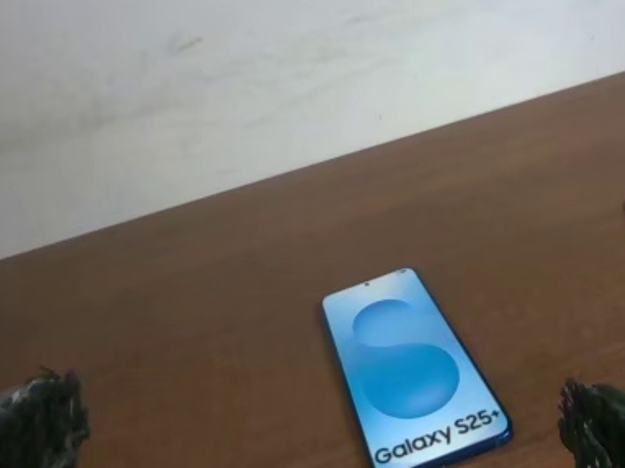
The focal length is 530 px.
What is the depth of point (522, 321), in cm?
33.7
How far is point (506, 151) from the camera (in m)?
0.541
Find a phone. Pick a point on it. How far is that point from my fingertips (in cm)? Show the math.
Where the fingertips would meet: pixel (329, 406), depth ~ 9.5 cm
Phone: pixel (434, 419), depth ~ 28.1 cm
Ahead = object depth - fingertip depth = 28.1 - 9.5 = 18.6 cm
Right of the fingertips ~ 5.4 cm
Down from the fingertips ~ 7.3 cm
Total distance = sqrt(ahead**2 + right**2 + down**2) = sqrt(18.6**2 + 5.4**2 + 7.3**2) = 20.7 cm
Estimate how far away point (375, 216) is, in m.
0.495
